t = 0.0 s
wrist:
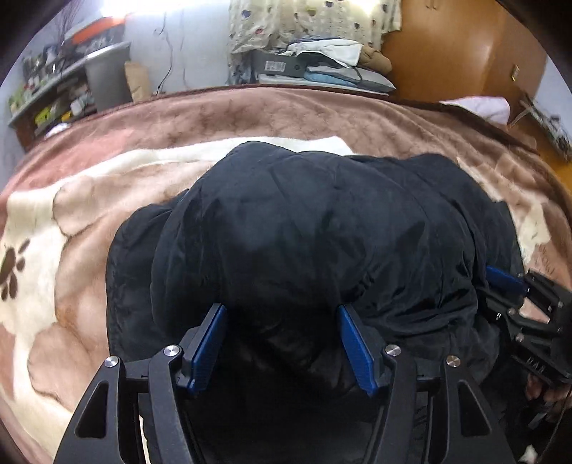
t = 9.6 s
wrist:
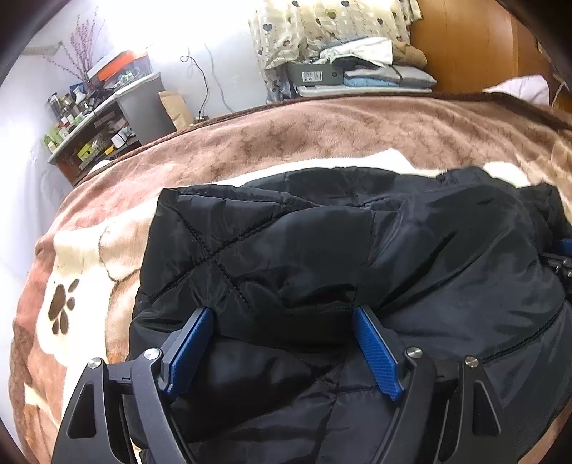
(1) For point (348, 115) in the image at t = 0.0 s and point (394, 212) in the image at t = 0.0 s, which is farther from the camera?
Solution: Point (348, 115) in the image at t = 0.0 s.
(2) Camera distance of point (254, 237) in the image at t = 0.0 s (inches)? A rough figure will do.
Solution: 4 inches.
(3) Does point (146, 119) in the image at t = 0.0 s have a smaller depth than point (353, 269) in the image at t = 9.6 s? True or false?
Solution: False.
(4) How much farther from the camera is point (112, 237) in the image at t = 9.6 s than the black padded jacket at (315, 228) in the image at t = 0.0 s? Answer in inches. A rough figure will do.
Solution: 6 inches.
